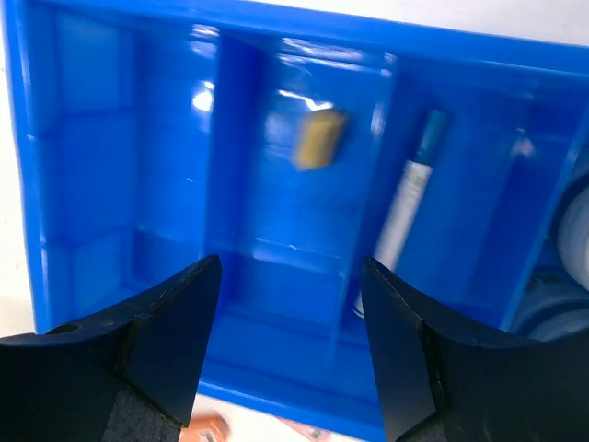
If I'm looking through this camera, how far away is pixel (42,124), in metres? 0.175 m.
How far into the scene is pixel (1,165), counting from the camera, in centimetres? 27.8 cm.
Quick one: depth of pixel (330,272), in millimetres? 251 mm.
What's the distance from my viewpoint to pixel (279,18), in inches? 5.3 in.
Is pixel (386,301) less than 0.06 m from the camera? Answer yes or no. No.
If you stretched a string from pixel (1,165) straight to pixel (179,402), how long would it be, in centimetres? 28.1 cm.
